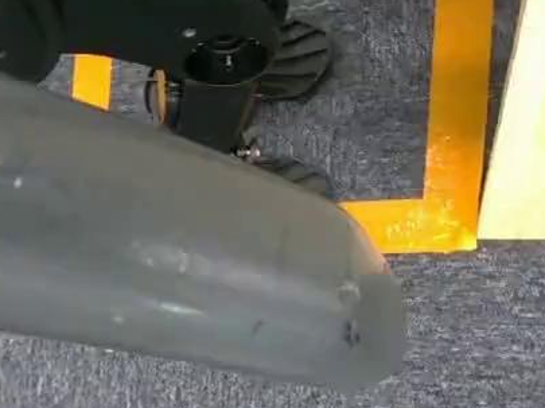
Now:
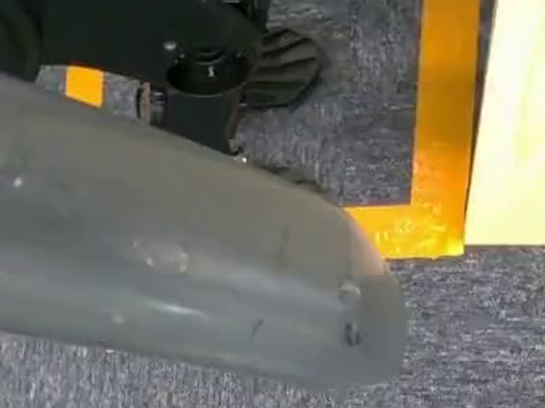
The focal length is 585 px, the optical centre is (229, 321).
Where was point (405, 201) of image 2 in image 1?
[418, 195]
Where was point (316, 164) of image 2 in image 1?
[328, 158]
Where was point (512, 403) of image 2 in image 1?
[524, 399]
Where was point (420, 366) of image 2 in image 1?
[432, 362]
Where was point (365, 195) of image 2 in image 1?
[377, 189]
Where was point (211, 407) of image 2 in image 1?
[220, 402]
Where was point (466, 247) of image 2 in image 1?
[479, 241]
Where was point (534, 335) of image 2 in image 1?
out of view
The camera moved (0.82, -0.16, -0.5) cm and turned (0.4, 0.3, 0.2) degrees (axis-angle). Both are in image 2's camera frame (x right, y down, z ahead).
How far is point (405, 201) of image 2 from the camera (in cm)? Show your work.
Same point in image 1: (418, 195)
Lens distortion: small
Without the rotation = (418, 195) rotated by (-0.4, -0.3, -0.2) degrees = (414, 199)
Shift in x = 414 - 405 = 9 px, too small to triangulate
Depth by eye ≈ 67.1 cm
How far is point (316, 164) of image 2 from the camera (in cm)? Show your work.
Same point in image 1: (328, 158)
Lens distortion: small
Without the rotation = (328, 158) rotated by (-0.4, -0.3, -0.2) degrees = (324, 162)
Shift in x = 324 - 316 = 8 px, too small to triangulate
Depth by eye ≈ 70.5 cm
